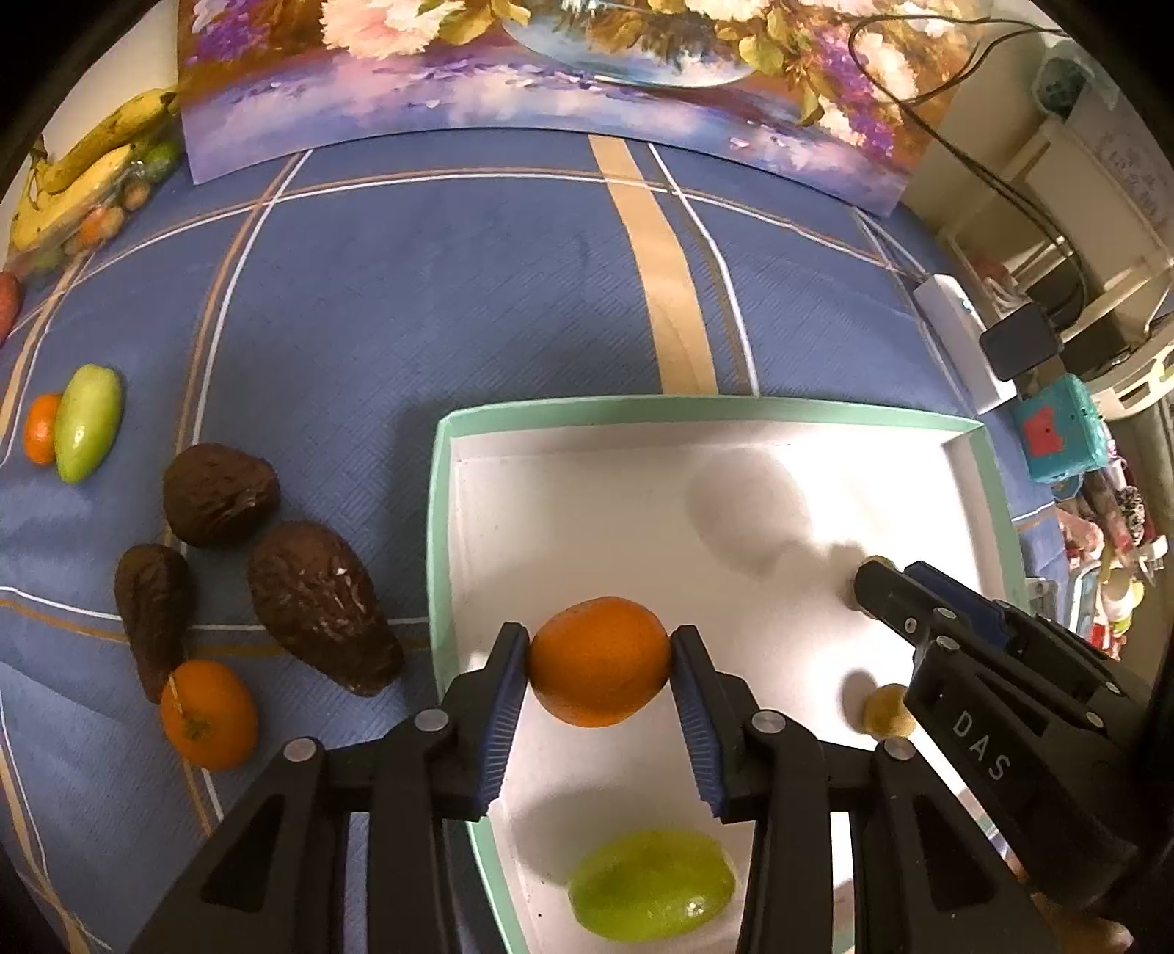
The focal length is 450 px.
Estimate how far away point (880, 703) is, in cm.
14.2
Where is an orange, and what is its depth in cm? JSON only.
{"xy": [601, 657], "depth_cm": 10.3}
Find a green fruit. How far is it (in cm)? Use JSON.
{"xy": [650, 886], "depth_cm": 9.2}
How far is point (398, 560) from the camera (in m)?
0.133
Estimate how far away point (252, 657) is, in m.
0.113
